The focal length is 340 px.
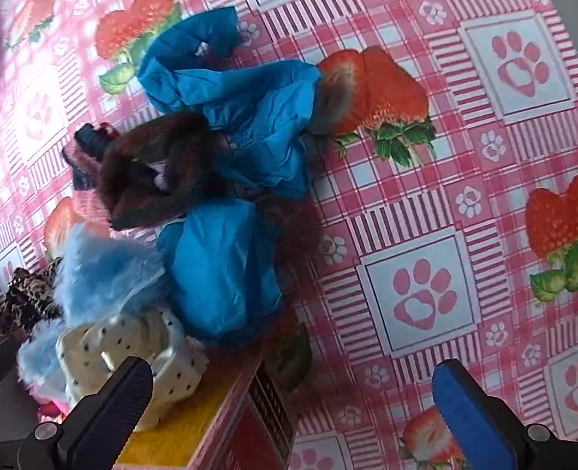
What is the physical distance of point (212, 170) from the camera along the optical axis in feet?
0.53

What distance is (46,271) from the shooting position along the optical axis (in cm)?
24.8

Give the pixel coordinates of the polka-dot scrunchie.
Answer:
(124,354)

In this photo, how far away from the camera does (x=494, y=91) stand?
0.569ft

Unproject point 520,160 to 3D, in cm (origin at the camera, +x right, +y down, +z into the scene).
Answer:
(15.0, -5.2, 17.8)

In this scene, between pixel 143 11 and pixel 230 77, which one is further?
pixel 143 11

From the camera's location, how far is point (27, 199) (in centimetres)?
24.7

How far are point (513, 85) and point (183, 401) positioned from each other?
11.04 inches

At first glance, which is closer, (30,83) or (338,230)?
(338,230)

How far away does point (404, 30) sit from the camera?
0.584 ft

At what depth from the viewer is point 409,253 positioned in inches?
7.95

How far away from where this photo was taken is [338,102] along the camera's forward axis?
194mm

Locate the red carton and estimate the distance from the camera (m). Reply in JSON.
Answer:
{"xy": [233, 469], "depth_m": 0.127}

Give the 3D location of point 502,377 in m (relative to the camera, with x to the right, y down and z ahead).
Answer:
(0.162, 0.104, 0.200)

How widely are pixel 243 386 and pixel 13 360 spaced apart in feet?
0.95

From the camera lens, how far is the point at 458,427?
0.253 feet

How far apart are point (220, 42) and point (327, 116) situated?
83 mm

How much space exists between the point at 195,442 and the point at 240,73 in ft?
0.61

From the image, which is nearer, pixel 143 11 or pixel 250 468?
pixel 250 468
